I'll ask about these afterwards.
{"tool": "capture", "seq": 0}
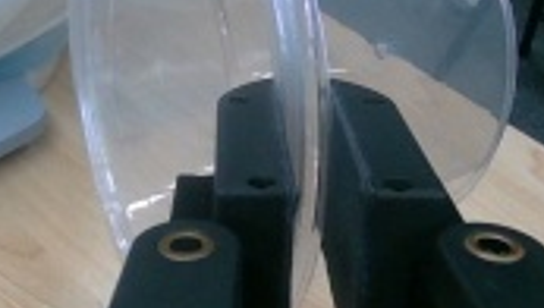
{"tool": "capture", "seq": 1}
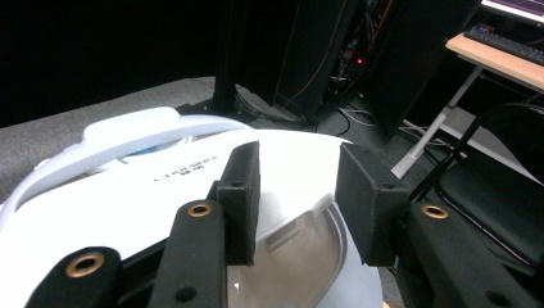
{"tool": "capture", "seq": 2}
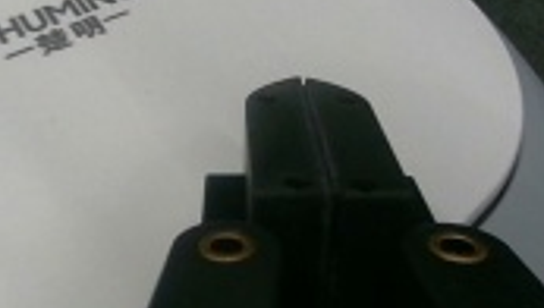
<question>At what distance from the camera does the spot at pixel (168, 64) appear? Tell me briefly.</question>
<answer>Roughly 140 mm.</answer>
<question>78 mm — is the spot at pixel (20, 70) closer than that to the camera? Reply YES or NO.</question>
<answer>NO</answer>
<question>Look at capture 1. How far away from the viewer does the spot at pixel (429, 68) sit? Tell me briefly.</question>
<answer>Looks like 1283 mm.</answer>
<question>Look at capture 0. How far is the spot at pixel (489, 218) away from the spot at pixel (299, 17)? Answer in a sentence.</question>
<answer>It's about 301 mm.</answer>
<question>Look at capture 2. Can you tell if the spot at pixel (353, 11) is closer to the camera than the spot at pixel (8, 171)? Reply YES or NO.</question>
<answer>NO</answer>
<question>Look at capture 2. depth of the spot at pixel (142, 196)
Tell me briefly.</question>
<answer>About 115 mm from the camera.</answer>
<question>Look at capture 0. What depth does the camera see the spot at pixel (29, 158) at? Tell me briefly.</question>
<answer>336 mm, roughly.</answer>
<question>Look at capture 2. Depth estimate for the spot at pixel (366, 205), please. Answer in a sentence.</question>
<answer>It's about 78 mm away.</answer>
